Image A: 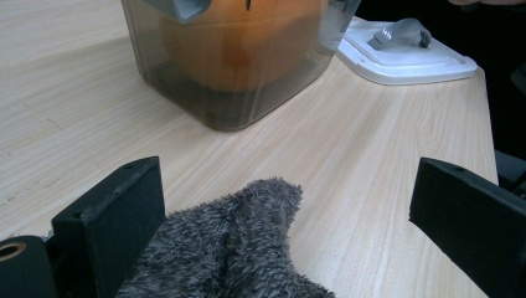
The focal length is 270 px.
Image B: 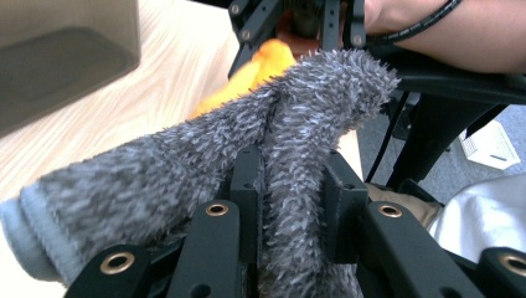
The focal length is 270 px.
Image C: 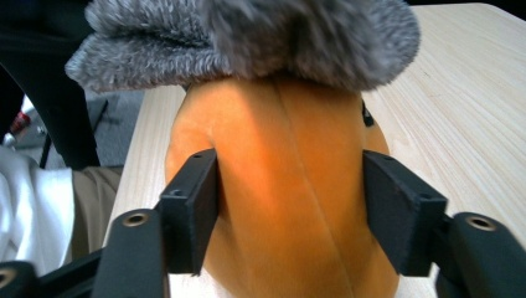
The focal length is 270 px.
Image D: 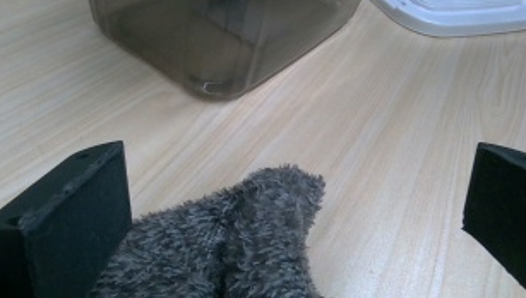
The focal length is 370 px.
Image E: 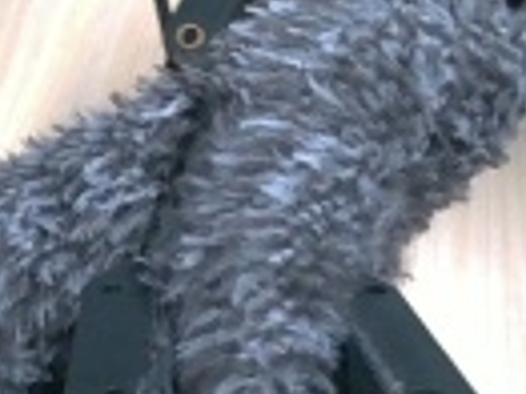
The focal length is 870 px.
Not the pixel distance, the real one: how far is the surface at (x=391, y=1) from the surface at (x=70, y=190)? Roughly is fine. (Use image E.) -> Around 0.05 meters
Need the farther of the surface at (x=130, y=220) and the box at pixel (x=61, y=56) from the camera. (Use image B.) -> The box at pixel (x=61, y=56)
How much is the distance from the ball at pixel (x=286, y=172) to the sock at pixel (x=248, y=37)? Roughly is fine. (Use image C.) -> Around 0.04 meters
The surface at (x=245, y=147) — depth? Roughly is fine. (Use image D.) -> Around 0.21 meters
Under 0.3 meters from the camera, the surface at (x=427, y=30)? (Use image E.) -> Yes
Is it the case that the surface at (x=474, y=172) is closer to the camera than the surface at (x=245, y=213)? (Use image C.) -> No
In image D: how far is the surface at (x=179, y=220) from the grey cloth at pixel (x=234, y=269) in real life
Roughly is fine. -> Around 0.04 meters
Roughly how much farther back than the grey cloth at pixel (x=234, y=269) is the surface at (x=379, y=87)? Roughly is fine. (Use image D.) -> Around 0.14 meters
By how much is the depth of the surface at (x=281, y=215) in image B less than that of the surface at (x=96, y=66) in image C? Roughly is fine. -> 0.02 meters
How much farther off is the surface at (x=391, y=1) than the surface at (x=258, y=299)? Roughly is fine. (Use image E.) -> Around 0.03 meters
